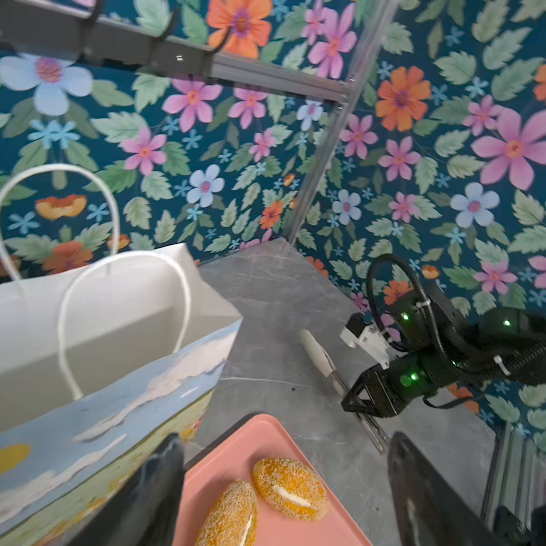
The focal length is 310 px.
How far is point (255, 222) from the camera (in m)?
0.822
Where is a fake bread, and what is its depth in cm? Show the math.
Location: (288, 484)
Edge pixels: (254, 465), (327, 509)
Apparent span = √((327 - 254)² + (509 - 465)²) = 85 px
Actual span ≈ 11.5 cm
Distance = focal length × actual span / apparent span = 310 × 11.5 / 85 = 41.9 cm
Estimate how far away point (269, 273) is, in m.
0.790
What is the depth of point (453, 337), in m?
0.379
